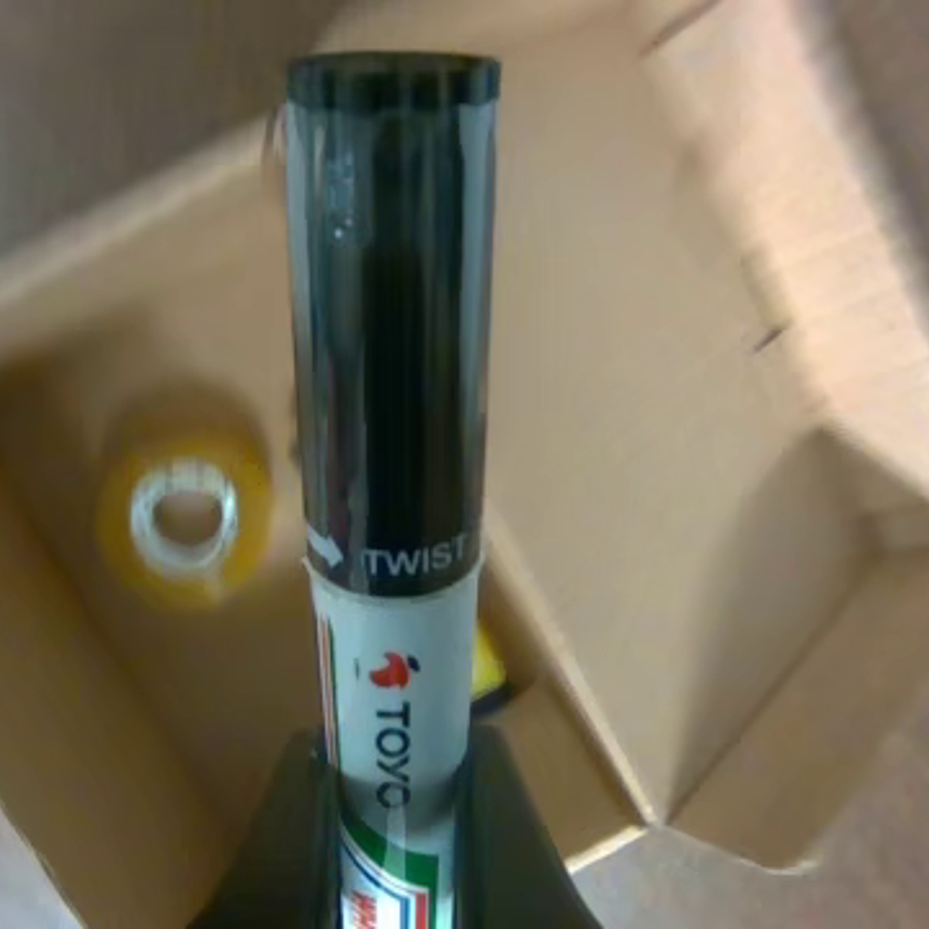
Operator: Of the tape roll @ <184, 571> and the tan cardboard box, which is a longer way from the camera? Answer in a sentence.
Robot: The tape roll is the farther one.
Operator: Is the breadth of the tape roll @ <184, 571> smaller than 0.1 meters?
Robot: Yes
